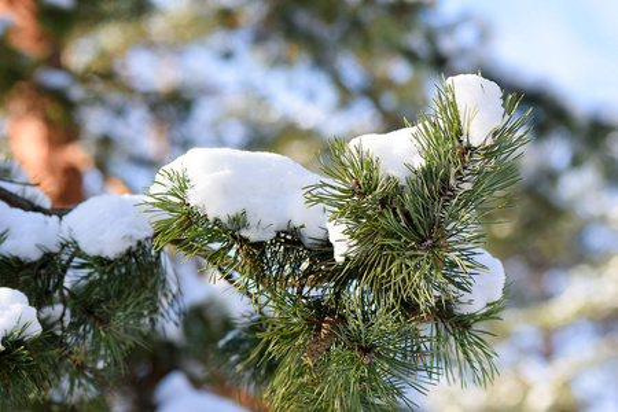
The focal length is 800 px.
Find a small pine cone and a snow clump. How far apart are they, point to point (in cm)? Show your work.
Small pine cone: at (322, 338), depth ~ 71.7 cm
Snow clump: at (249, 191), depth ~ 71.0 cm
Offset in the image plane ~ 14.7 cm
Depth offset = 71.7 - 71.0 = 0.7 cm
Straight-line distance = sqrt(offset in the image plane**2 + depth offset**2) = sqrt(14.7**2 + 0.7**2) = 14.7 cm
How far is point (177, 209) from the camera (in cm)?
70.7
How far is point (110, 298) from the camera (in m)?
0.900
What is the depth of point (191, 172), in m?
0.710
